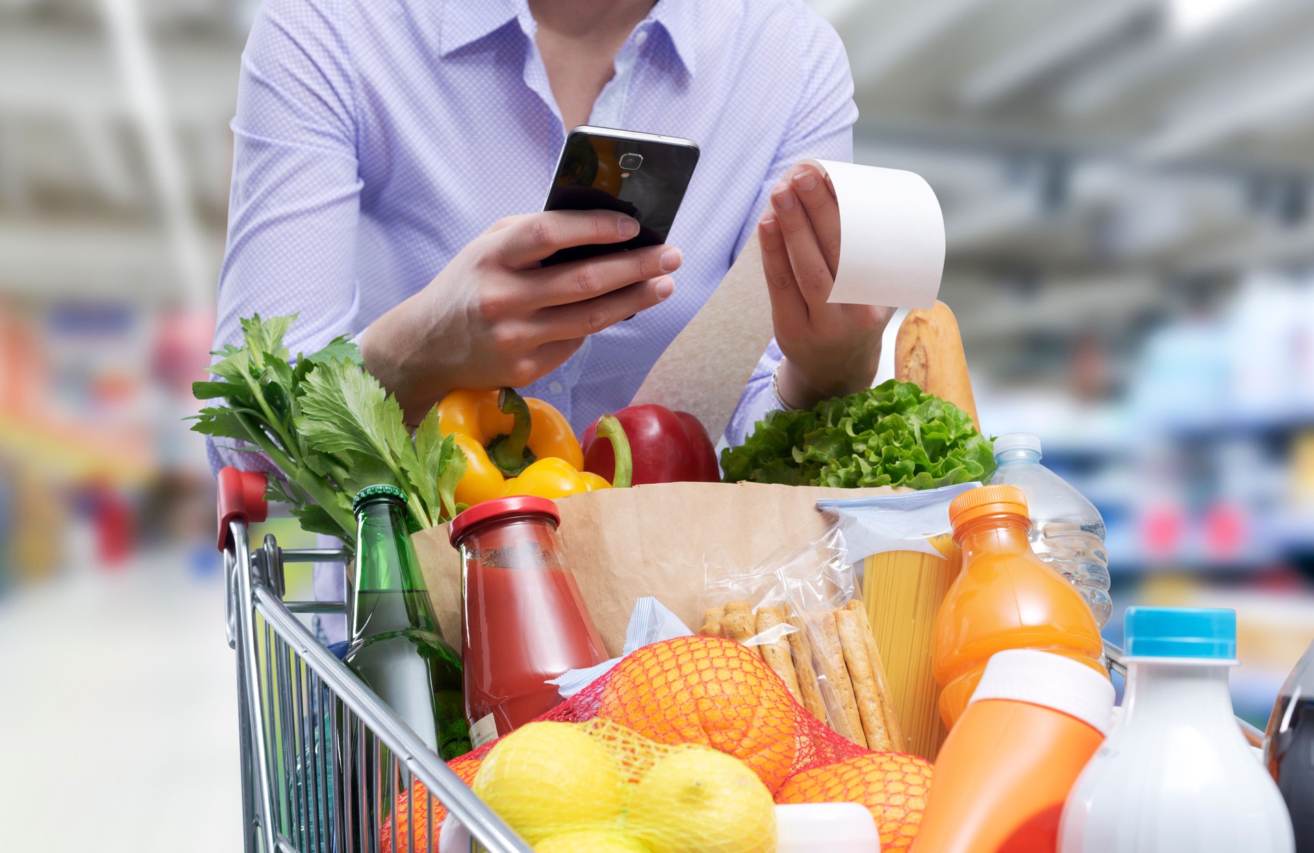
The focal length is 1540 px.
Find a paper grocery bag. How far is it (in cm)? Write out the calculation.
Location: (652, 545)
Edges: (431, 589), (892, 491)
Size in pixels = √((892 − 431)² + (589 − 491)²) = 471 px
True size ≈ 29.2 cm
Distance from the camera = focal length × true size ÷ size in pixels = 1540 × 29.2 ÷ 471 = 95.5 cm
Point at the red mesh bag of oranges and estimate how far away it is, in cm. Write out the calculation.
Location: (732, 727)
Edges: (417, 786), (929, 767)
Size in pixels = √((929 − 417)² + (786 − 767)²) = 512 px
True size ≈ 26.6 cm
Distance from the camera = focal length × true size ÷ size in pixels = 1540 × 26.6 ÷ 512 = 80.0 cm
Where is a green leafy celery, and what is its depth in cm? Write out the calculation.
Location: (326, 430)
Edges: (215, 361), (455, 508)
Size in pixels = √((455 − 215)² + (508 − 361)²) = 281 px
True size ≈ 18.4 cm
Distance from the camera = focal length × true size ÷ size in pixels = 1540 × 18.4 ÷ 281 = 100.8 cm
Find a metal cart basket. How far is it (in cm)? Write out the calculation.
Location: (321, 718)
Edges: (221, 471), (394, 852)
Size in pixels = √((394 − 221)² + (852 − 471)²) = 418 px
True size ≈ 22.8 cm
Distance from the camera = focal length × true size ÷ size in pixels = 1540 × 22.8 ÷ 418 = 84.0 cm
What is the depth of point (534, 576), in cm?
88.6
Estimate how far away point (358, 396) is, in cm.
99.2
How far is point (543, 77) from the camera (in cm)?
141.4
